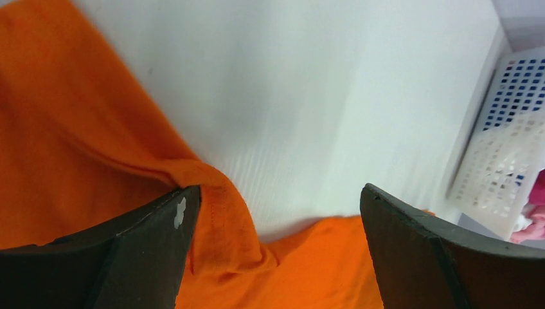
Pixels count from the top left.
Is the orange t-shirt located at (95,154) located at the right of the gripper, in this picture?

no

